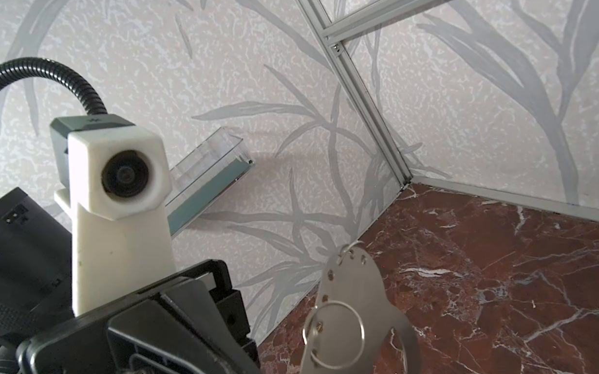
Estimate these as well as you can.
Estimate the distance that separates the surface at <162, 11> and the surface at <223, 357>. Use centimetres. Around 68 cm, point to point.
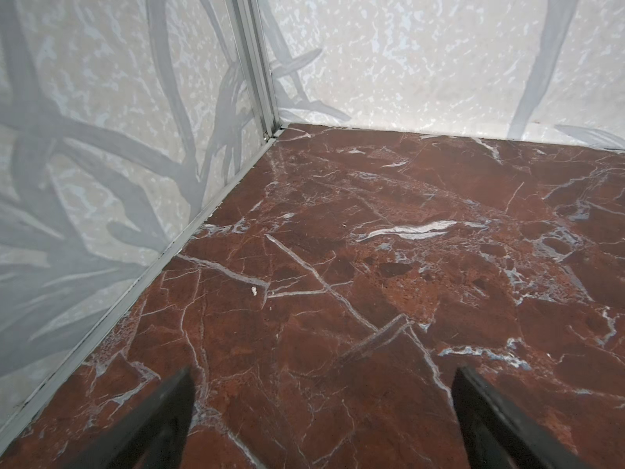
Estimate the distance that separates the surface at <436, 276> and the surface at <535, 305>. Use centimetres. Around 7 cm, point to point.
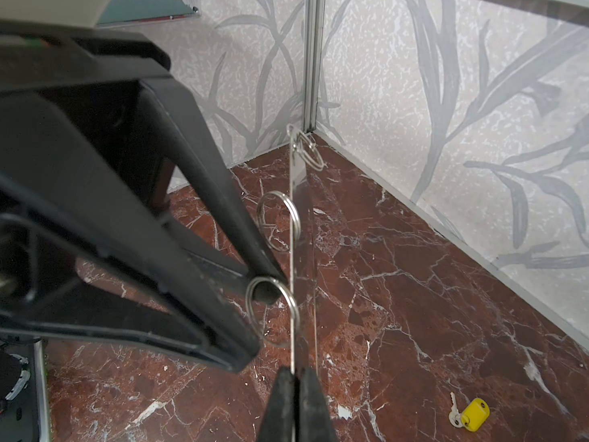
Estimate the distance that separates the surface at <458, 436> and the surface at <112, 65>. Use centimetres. Around 50 cm, point to point.
